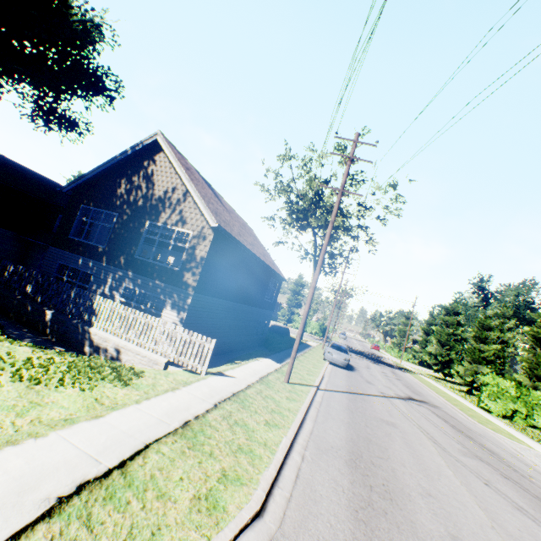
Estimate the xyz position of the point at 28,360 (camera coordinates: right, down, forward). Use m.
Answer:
(-5.79, 2.15, 6.46)

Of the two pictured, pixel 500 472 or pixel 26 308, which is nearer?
pixel 500 472

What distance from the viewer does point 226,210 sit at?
19.5m

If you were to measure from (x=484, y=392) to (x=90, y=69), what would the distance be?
42.6m

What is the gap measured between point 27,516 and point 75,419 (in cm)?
204

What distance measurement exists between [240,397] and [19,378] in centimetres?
528

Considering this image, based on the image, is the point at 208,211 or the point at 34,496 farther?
the point at 208,211

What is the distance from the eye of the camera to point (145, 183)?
49.3 feet

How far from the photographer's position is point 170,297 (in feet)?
43.2

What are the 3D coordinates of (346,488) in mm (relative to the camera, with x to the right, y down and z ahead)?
(1520, 4372, 5434)

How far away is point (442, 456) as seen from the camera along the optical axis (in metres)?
8.77

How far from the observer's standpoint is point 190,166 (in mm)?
17266

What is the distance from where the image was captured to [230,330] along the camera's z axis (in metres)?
18.2

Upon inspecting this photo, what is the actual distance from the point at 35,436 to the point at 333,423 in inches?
304

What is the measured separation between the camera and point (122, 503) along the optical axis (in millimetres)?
3418

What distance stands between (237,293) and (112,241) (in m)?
7.71

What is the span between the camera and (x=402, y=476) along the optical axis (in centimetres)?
664

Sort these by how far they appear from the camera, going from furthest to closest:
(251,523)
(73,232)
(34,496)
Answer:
(73,232), (251,523), (34,496)

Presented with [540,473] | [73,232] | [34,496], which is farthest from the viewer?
[73,232]

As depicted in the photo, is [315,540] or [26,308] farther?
[26,308]

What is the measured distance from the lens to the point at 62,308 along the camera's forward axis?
11.6m

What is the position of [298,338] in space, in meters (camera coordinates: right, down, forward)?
(1.22, 2.93, 11.66)

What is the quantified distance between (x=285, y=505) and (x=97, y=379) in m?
5.15
